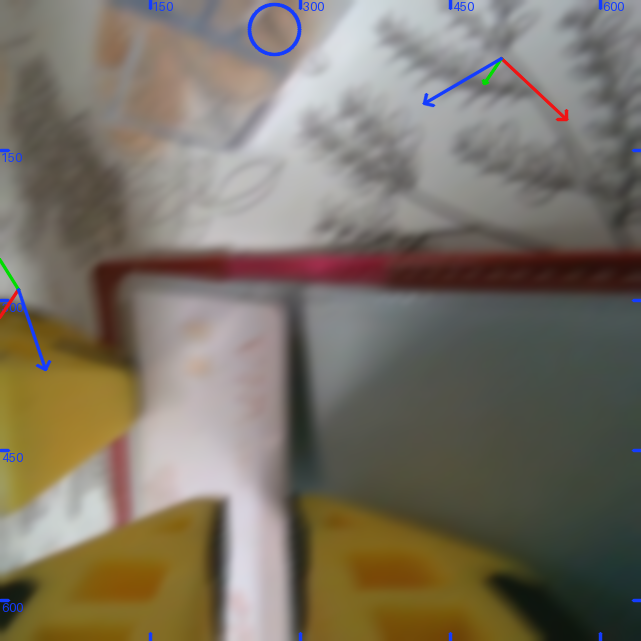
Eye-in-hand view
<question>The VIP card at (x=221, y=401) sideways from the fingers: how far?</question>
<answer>0.7 centimeters to the left</answer>
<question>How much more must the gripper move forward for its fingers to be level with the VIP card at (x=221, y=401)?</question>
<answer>approximately 1.9 centimeters</answer>
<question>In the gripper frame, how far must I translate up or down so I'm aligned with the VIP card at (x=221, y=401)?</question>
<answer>1.2 centimeters up</answer>
